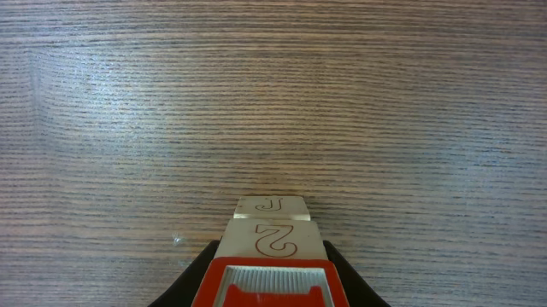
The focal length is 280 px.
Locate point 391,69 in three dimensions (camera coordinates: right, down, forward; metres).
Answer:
(0.057, -0.040, 0.131)

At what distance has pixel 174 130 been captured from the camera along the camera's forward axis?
13.4cm

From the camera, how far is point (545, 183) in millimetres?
137

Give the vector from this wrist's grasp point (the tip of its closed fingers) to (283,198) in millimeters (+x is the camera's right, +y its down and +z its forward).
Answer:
(6, -14, 35)

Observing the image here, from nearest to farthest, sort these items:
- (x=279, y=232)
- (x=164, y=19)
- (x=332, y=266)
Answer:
(x=332, y=266)
(x=279, y=232)
(x=164, y=19)

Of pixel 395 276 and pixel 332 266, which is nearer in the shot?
pixel 332 266

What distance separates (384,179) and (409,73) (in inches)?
2.05

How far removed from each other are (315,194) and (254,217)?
0.145ft

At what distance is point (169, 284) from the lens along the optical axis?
5.62 inches

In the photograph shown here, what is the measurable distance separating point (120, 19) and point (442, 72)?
0.505ft

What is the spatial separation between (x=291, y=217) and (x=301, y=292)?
0.124 ft

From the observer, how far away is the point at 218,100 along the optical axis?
13.3cm

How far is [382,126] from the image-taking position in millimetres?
134

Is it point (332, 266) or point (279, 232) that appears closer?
point (332, 266)

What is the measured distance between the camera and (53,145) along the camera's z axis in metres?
0.135

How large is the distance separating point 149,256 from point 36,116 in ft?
0.289

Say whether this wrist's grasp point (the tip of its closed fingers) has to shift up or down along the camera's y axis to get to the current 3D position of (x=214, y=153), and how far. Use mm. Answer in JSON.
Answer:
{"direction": "up", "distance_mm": 35}

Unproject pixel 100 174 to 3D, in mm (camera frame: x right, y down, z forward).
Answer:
(-84, 11, 136)

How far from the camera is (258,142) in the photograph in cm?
13.5

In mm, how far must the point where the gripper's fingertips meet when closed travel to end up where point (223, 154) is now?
58

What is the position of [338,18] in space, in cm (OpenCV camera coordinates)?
(3.1, -6.3, 12.8)

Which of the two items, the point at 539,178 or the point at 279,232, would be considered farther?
the point at 539,178

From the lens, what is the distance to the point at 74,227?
0.457ft

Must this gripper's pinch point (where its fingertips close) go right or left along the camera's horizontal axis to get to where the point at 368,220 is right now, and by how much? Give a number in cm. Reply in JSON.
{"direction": "right", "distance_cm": 4.9}

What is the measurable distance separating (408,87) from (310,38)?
52mm

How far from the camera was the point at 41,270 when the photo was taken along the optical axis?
0.142 m

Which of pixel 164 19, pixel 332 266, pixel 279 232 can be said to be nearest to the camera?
pixel 332 266
